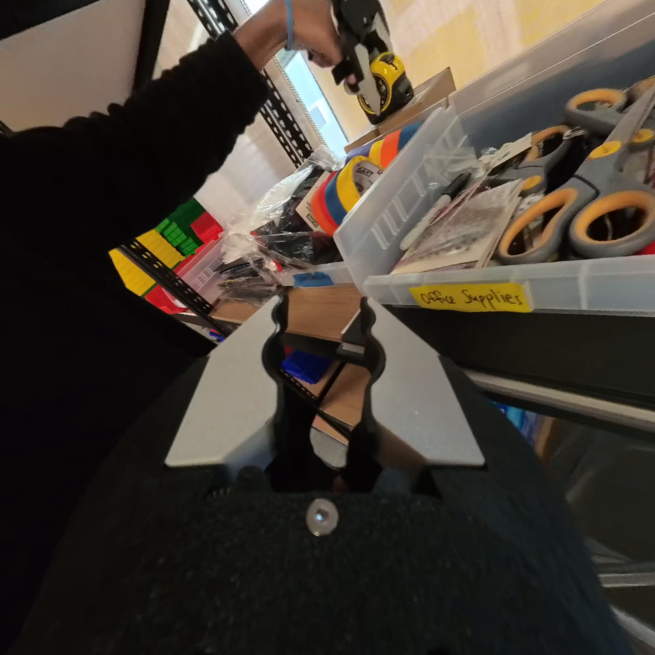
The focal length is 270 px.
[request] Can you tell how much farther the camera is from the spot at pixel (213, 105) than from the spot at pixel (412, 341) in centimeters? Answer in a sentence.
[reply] The spot at pixel (213, 105) sits 28.6cm further back.
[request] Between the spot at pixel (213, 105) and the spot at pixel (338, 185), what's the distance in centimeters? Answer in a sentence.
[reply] They're about 21.4cm apart.
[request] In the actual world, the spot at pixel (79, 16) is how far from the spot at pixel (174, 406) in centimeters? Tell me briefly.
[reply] Somewhere around 110.8cm.
